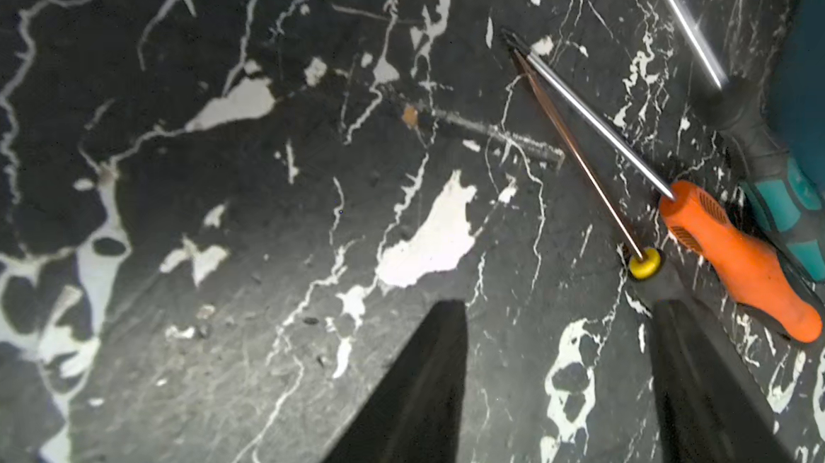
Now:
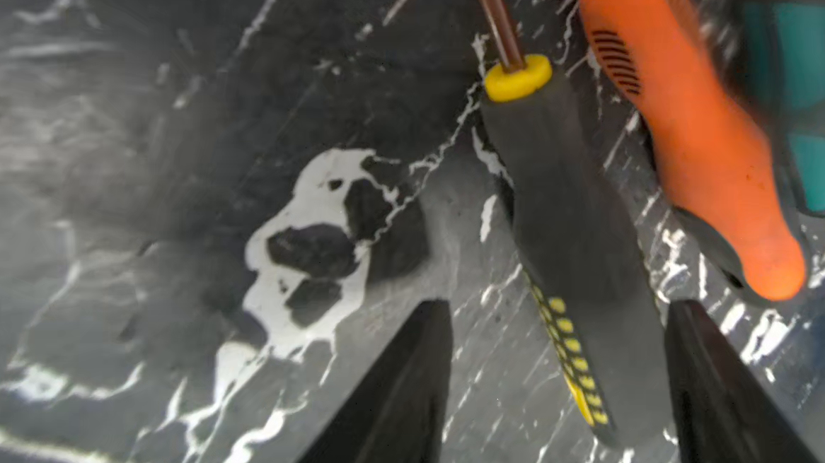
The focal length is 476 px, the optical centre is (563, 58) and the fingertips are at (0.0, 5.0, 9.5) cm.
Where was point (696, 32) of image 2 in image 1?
[720, 213]
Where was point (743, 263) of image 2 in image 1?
[784, 324]
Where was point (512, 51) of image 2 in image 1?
[635, 248]
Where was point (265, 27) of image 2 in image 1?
[539, 277]
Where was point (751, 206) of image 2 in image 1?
[775, 291]
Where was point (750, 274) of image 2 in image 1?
[790, 330]
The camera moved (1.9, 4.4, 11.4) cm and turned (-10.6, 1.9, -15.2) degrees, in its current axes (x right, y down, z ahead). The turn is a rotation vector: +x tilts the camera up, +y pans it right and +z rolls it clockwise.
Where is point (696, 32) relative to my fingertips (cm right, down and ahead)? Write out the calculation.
Match in image 1: (720, 213)
Lens distortion: small, but non-square pixels can throw off triangulation
Depth by eye: about 10.2 cm
Right of the camera = (x - centre x) * depth / focal length = (696 - 563) * 10.2 / 476 = 2.8 cm
Down from the camera = (y - centre y) * depth / focal length = (32 - 58) * 10.2 / 476 = -0.6 cm
From the fingertips = (right, down, depth) - fingertips = (2.8, -0.6, 10.2) - (0.0, 5.0, 9.5) = (2.8, -5.6, 0.7) cm
Between the fingers? no
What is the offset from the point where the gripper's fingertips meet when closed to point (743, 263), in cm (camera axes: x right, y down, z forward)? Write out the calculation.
Match in image 1: (784, 324)
Lens distortion: small, but non-square pixels can throw off triangulation
Depth by eye: about 11.6 cm
Right of the camera: about 4.4 cm
Down from the camera: about 4.7 cm
From the fingertips = (right, down, depth) - fingertips = (4.4, 4.7, 11.6) - (0.0, 5.0, 9.5) = (4.4, -0.3, 2.1) cm
Between the fingers? no
